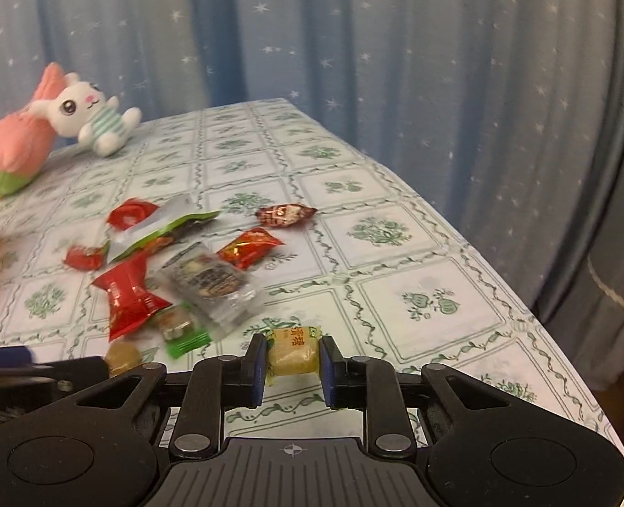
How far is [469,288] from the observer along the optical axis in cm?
22.9

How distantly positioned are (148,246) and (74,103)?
14.87 inches

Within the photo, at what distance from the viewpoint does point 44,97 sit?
0.41 metres

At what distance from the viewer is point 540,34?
2.052ft

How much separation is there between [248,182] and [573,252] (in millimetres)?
1071

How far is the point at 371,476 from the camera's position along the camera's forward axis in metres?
0.05

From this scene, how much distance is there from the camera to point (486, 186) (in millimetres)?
956

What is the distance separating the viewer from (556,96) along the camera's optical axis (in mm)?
704

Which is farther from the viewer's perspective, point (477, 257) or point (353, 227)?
point (353, 227)

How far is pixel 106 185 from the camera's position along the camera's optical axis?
1.273 feet

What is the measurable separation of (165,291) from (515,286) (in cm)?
123.6

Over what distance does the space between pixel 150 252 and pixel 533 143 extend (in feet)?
3.34

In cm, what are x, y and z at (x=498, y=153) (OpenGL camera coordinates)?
(55.7, 29.8, -88.5)

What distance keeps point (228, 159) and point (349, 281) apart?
262 mm

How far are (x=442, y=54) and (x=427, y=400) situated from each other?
0.78 metres

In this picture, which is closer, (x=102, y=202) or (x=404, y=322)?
(x=404, y=322)

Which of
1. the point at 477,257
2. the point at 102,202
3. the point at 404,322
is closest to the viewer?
the point at 404,322

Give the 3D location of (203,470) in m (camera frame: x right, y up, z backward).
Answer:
(-0.018, -0.037, -0.048)

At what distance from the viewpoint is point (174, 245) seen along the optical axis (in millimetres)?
286

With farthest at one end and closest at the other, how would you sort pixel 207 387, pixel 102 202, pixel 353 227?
pixel 102 202, pixel 353 227, pixel 207 387

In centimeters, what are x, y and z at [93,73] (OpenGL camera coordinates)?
(-52.9, 45.0, -63.2)

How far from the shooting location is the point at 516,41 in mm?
662

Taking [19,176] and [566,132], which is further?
[566,132]
